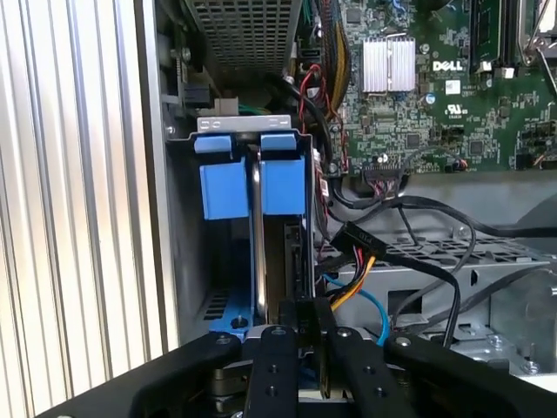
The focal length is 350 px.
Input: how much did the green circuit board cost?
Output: can't tell from the photo
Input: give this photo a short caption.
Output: robot gripper reaching into an open computer
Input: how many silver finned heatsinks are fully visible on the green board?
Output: one
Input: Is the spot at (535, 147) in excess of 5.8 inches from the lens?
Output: yes
